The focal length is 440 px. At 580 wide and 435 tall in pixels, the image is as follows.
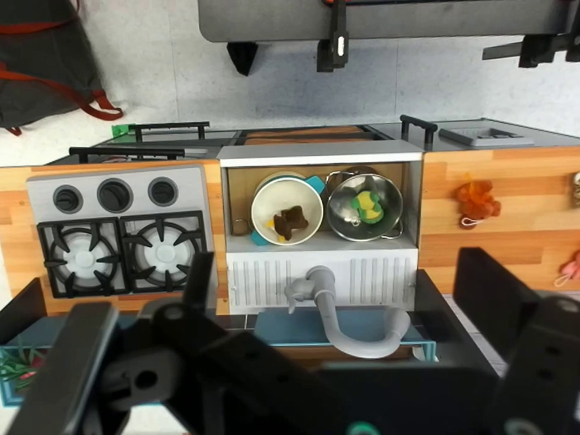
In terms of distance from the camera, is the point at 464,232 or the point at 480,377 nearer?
the point at 480,377

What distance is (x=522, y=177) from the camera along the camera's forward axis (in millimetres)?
735

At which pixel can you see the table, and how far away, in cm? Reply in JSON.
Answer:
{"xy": [531, 208], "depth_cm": 75.0}

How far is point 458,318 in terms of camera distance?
678 millimetres

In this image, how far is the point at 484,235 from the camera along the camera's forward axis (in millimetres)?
759

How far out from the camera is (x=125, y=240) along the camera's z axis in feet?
2.411

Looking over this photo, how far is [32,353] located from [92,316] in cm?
66.8

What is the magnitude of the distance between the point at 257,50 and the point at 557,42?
0.880 metres

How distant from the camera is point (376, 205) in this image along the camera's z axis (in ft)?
2.645

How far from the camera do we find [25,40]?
3.499ft

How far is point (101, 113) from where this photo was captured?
1.253 metres

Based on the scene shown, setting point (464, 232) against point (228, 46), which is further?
point (228, 46)

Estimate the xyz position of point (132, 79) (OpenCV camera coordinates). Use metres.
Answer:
(-0.461, -0.403, 1.272)

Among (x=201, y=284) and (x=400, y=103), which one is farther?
(x=400, y=103)

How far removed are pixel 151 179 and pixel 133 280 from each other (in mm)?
184

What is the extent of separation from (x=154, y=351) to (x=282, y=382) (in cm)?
4.1

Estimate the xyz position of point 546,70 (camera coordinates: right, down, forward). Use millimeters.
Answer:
(708, -408, 1271)

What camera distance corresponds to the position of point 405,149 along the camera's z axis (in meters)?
0.760
